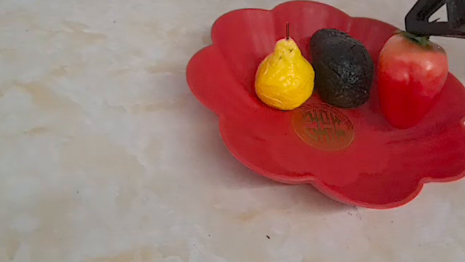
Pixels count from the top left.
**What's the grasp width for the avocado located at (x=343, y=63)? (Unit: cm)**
~5.7 centimeters.

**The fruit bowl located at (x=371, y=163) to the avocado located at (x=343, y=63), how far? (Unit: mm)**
~89 millimeters.

